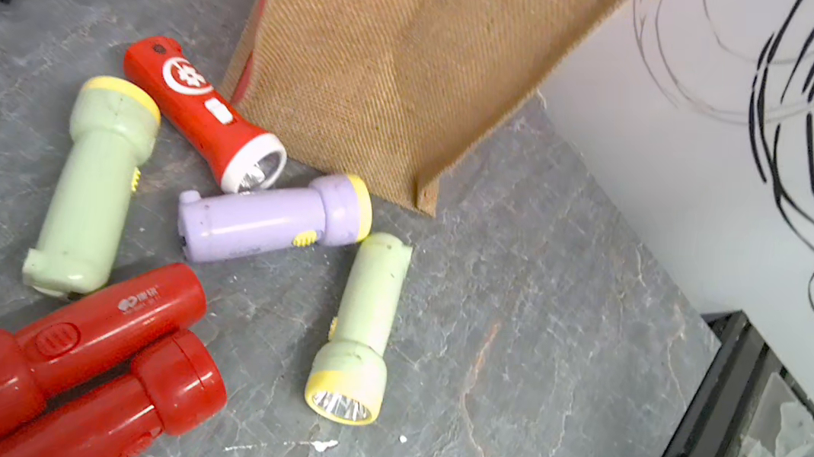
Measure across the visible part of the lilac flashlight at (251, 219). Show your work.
Real size ≈ 12.1 cm
Opposite edges: (178, 228), (371, 206)
Apparent size = √((371 - 178)² + (228 - 206)²) = 194 px
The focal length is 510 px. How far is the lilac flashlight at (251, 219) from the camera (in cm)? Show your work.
Depth = focal length × real size / apparent size = 510 × 12.1 / 194 = 31.8 cm
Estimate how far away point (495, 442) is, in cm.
36.6
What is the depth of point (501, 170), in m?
0.485
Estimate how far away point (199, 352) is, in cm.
25.9
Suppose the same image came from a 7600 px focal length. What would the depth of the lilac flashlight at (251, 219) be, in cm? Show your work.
Depth = focal length × real size / apparent size = 7600 × 12.1 / 194 = 474.0 cm
